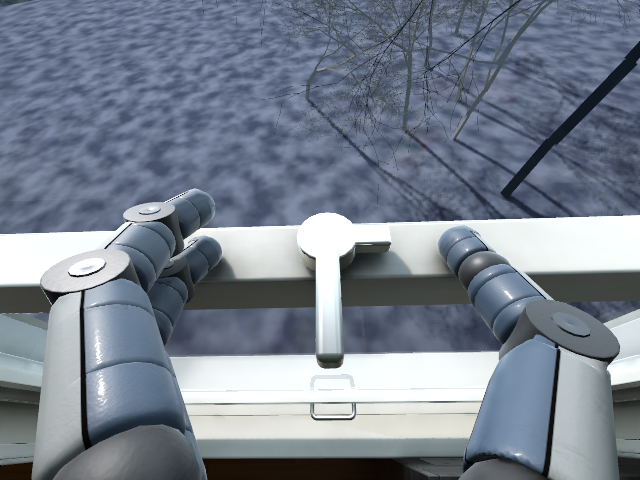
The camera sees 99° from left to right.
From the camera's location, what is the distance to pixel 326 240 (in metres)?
0.12

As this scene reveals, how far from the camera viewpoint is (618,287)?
0.447 feet

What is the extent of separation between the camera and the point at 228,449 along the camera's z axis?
0.69m

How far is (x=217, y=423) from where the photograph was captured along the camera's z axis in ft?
2.38

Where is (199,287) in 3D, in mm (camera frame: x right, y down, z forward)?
(-59, 23, 134)

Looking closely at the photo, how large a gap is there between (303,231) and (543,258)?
113 mm

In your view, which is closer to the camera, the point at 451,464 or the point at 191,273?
the point at 191,273

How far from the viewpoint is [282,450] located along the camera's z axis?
0.69m

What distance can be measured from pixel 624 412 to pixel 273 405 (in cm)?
72.7

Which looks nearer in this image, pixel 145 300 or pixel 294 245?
pixel 145 300

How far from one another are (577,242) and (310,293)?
0.13 meters

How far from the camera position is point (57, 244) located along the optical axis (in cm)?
14.6

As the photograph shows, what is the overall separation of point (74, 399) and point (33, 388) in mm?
597

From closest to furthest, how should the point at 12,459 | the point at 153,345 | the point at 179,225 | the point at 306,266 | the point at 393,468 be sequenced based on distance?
the point at 153,345, the point at 179,225, the point at 306,266, the point at 12,459, the point at 393,468

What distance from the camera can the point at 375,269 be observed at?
0.424ft

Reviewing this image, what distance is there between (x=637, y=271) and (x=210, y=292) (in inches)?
7.83

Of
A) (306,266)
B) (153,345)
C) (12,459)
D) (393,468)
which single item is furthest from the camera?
(393,468)

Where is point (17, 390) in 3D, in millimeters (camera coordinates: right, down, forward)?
(-474, 236, 432)

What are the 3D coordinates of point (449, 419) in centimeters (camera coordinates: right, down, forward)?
(33.3, 46.2, 71.0)

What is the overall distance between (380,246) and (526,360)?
0.07 meters

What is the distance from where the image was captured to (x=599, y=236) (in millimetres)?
135

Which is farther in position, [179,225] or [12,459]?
[12,459]

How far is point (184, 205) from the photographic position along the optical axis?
0.10 m
